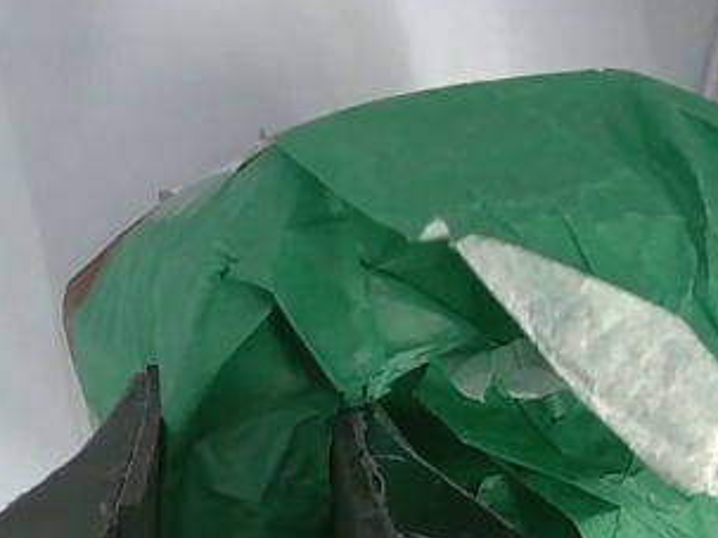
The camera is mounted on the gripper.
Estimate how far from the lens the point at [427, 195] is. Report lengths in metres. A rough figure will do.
Approximately 0.11 metres.
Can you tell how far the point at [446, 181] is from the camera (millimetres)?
Roughly 109 millimetres.
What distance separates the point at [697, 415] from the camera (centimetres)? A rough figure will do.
Somewhere near 10 centimetres.
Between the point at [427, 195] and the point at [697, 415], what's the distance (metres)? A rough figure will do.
They're about 0.04 metres apart.
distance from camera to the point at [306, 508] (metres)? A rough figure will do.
It's about 0.11 metres away.
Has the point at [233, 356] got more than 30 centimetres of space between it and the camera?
No.
